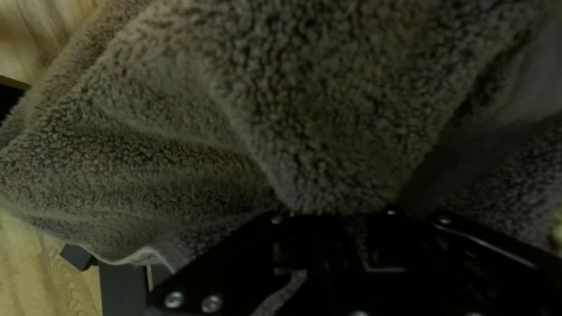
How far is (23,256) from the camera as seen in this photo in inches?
31.07

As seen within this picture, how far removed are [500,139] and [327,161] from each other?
0.08 m

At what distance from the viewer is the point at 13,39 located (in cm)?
85.2

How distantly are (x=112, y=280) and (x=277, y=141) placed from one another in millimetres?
197

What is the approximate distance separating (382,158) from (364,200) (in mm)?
18

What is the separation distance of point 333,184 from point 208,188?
66mm

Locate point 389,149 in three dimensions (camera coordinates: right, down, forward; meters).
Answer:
(0.042, -0.004, 0.126)

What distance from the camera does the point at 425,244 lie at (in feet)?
0.32

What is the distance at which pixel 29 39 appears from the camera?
2.763ft

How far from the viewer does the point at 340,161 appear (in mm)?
122

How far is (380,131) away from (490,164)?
0.186ft

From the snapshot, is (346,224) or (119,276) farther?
(119,276)

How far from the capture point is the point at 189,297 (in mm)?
84

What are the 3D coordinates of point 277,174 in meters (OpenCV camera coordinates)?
(-0.001, 0.006, 0.126)

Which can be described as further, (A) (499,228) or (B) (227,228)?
(B) (227,228)

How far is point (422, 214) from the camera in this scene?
0.469 feet

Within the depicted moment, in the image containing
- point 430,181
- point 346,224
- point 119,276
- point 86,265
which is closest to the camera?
point 346,224

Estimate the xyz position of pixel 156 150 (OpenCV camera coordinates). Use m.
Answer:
(-0.058, -0.004, 0.150)

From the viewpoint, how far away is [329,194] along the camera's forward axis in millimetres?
124

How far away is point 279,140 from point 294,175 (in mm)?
15

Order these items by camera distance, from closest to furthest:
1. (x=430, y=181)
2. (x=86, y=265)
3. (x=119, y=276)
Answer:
(x=430, y=181)
(x=119, y=276)
(x=86, y=265)

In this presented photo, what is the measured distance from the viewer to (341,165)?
12.2cm

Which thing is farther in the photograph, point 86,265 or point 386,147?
point 86,265
